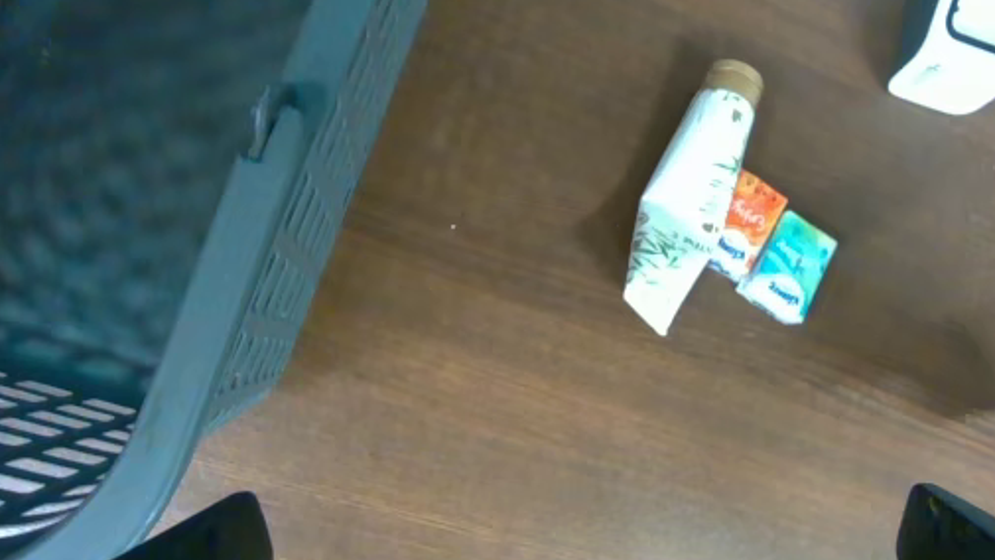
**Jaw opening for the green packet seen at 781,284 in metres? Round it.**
Roughly 0.05 metres

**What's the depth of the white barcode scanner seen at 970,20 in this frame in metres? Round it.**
Roughly 0.51 metres

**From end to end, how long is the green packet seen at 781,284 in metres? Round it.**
Roughly 0.08 metres

